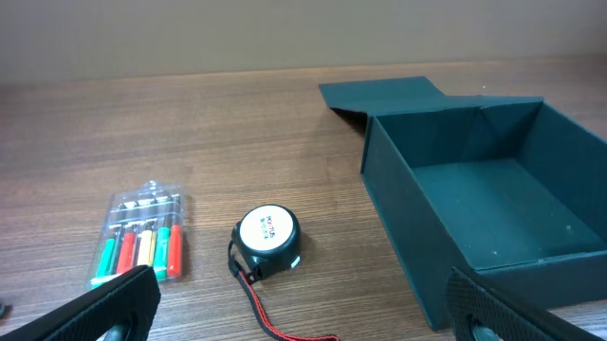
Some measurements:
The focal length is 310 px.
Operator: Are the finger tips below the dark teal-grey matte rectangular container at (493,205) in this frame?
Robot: Yes
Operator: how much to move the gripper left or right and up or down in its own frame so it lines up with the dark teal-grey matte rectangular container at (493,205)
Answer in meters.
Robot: Right: 0.199 m / down: 0.101 m
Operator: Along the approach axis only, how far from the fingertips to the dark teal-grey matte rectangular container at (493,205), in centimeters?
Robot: 20.3 cm
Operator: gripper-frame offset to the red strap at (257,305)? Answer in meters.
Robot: Left: 0.035 m / down: 0.123 m / forward: 0.095 m
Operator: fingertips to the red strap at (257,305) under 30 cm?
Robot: Yes
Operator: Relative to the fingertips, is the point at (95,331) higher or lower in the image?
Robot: Lower
